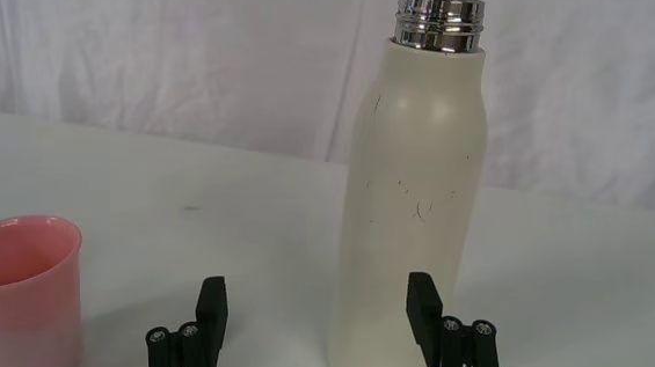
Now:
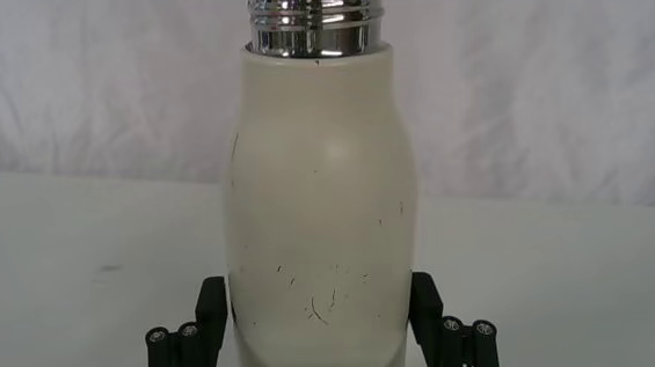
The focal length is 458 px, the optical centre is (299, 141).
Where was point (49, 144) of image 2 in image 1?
[117, 104]
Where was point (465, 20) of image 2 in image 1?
[502, 32]
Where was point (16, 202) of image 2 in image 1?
[98, 149]
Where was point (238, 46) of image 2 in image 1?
[300, 35]
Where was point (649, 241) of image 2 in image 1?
[639, 233]
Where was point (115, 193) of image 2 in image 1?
[182, 151]
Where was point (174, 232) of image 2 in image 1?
[240, 186]
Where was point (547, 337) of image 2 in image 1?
[549, 291]
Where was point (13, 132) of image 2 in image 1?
[86, 90]
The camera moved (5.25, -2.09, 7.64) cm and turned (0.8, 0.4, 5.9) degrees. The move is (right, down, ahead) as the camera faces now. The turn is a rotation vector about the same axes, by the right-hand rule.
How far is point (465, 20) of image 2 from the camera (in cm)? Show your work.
Match in image 1: (502, 32)
Lens distortion: small
Corrected for the turn = (502, 32) rotated by (-0.8, -0.4, -5.9) degrees = (486, 19)
Parallax in x = 486 - 465 = 21 px
Pixels from centre = 486 - 299 = 187 px
Depth = (focal length · move right - pixels from centre · move ahead) / parallax = (458 · 5.25 - 187 · 7.64) / 21 = (2404.5 - 1428.68) / 21 = 975.82 / 21 = 46.5 cm
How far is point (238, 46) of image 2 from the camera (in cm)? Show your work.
Match in image 1: (300, 35)
Lens distortion: small
Corrected for the turn = (300, 35) rotated by (-0.8, -0.4, -5.9) degrees = (286, 42)
Parallax in x = 286 - 238 = 48 px
Pixels from centre = 286 - 299 = -13 px
Depth = (focal length · move right - pixels from centre · move ahead) / parallax = (458 · 5.25 - (-13) · 7.64) / 48 = (2404.5 - (-99.32)) / 48 = 2503.82 / 48 = 52.2 cm
